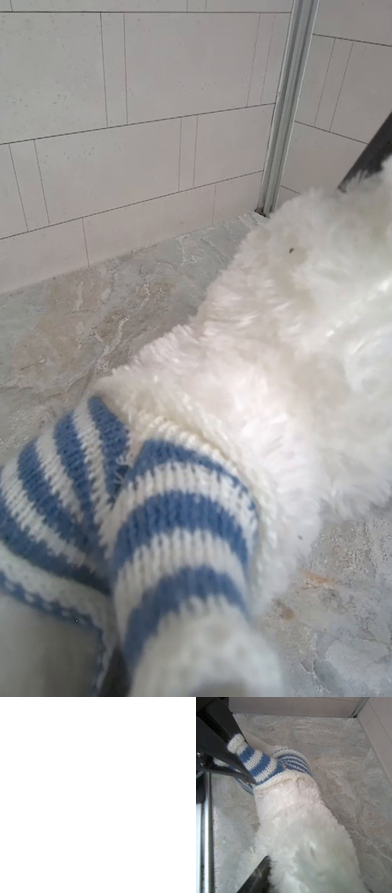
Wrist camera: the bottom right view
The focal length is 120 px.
Query: Shift needed to aim at the striped shirt @ (263, 766), excluding any forward motion? Use a full sentence.
Result: The alignment correction needed for the striped shirt @ (263, 766) in the gripper frame is 3.7 cm to the left and 5.3 cm up.
Query: Depth reading at the striped shirt @ (263, 766)? Use a full sentence.
Result: The distance between the lens and the striped shirt @ (263, 766) is 12.4 cm.
